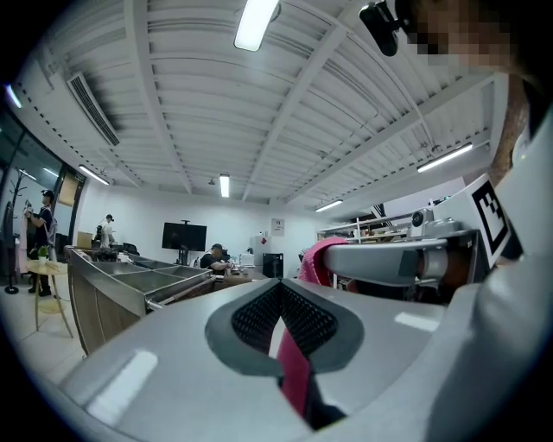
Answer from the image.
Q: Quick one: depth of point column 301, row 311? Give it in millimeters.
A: 75 millimeters from the camera.
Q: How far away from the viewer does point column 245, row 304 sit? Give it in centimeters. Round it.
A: 6 centimeters, roughly.
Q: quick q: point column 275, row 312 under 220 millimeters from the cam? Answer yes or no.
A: yes
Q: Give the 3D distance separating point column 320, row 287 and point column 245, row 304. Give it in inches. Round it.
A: Roughly 2 inches.
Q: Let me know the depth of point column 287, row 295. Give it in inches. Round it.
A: Point column 287, row 295 sits about 4 inches away.
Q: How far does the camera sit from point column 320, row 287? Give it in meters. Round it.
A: It's 0.09 meters away.
